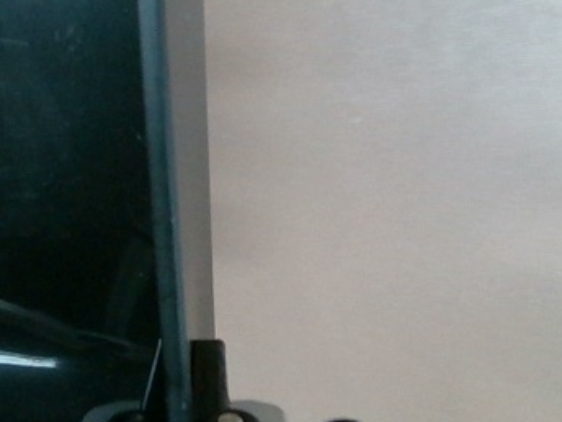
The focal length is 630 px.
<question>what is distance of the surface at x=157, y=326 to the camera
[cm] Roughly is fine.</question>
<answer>Maybe 21 cm.</answer>
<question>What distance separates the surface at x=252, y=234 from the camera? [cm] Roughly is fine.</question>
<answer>It's about 33 cm away.</answer>
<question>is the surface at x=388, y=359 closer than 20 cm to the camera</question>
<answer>No</answer>
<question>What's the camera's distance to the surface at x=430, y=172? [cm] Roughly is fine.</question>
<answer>The surface at x=430, y=172 sits about 32 cm away.</answer>
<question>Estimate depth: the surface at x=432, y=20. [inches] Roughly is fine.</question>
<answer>About 12 in.</answer>
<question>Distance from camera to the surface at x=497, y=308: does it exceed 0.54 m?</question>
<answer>No</answer>
